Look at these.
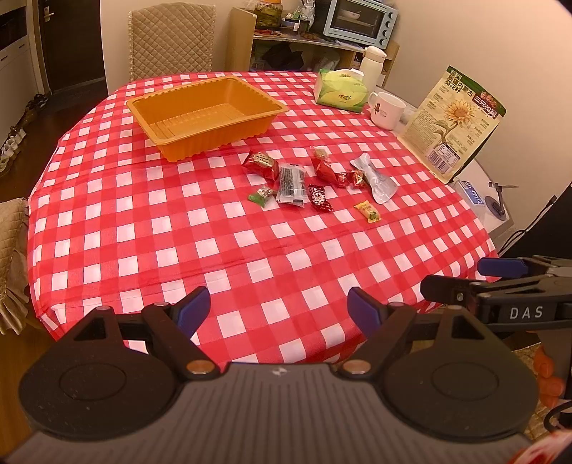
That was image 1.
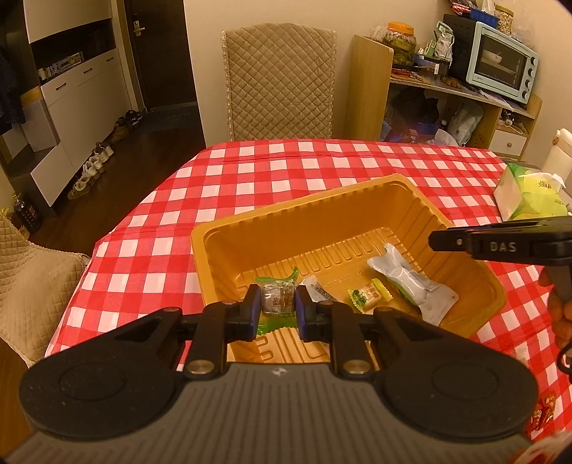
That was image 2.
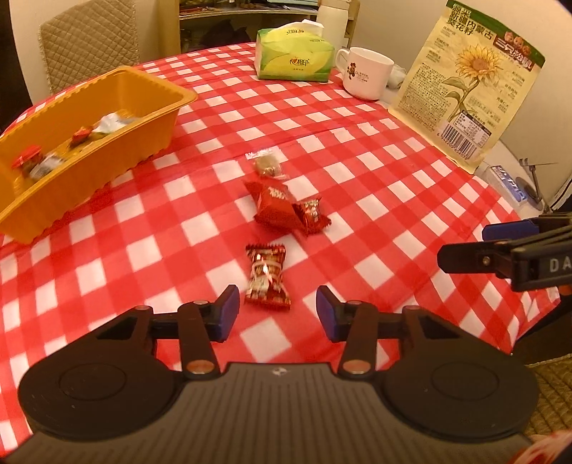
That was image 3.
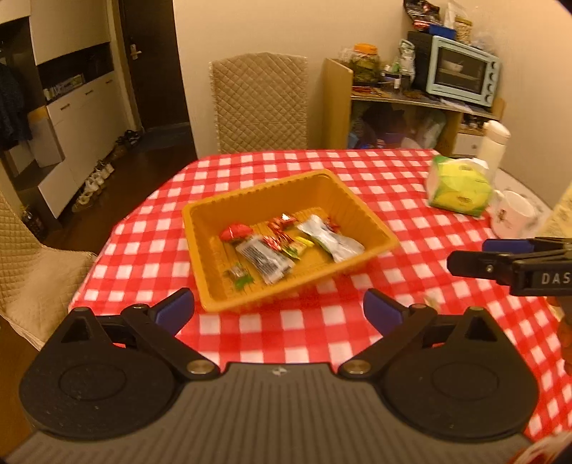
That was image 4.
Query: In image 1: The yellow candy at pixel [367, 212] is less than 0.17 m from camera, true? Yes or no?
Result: No
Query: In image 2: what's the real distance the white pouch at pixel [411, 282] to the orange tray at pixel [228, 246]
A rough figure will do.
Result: Taking depth into account, the white pouch at pixel [411, 282] and the orange tray at pixel [228, 246] are 0.20 m apart.
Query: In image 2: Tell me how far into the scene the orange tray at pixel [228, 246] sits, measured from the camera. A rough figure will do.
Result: The distance between the camera and the orange tray at pixel [228, 246] comes out to 0.28 m.
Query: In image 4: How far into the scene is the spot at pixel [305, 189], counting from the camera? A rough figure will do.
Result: The depth of the spot at pixel [305, 189] is 0.48 m.
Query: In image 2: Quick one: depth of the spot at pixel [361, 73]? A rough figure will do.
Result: The spot at pixel [361, 73] appears at a camera distance of 0.92 m.
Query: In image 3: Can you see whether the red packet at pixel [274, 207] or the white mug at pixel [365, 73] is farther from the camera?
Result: Between the red packet at pixel [274, 207] and the white mug at pixel [365, 73], the object deeper in the scene is the white mug.
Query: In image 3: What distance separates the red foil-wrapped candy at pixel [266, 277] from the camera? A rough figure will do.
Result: Judging by eye, the red foil-wrapped candy at pixel [266, 277] is 0.19 m from the camera.
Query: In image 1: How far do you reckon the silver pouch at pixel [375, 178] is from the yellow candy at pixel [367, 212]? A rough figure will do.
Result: The actual distance between the silver pouch at pixel [375, 178] and the yellow candy at pixel [367, 212] is close to 0.09 m.
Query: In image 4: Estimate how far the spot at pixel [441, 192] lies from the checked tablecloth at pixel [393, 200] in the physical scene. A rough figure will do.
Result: As the crow flies, the checked tablecloth at pixel [393, 200] to the spot at pixel [441, 192] is 0.10 m.
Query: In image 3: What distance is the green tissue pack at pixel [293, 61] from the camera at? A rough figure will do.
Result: The camera is separated from the green tissue pack at pixel [293, 61] by 0.40 m.
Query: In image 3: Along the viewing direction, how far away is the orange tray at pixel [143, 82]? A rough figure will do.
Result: Seen from the camera, the orange tray at pixel [143, 82] lies at a depth of 0.29 m.
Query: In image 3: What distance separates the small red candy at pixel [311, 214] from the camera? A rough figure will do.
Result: Along the camera's viewing axis, the small red candy at pixel [311, 214] is 0.23 m out.
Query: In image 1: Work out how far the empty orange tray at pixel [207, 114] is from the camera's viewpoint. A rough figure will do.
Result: From the lens, the empty orange tray at pixel [207, 114] is about 0.55 m away.
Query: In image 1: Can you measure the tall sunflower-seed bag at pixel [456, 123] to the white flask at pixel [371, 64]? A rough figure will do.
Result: Going straight from the tall sunflower-seed bag at pixel [456, 123] to the white flask at pixel [371, 64] covers 0.32 m.
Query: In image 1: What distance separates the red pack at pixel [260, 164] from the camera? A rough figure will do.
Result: The camera depth at the red pack at pixel [260, 164] is 0.42 m.
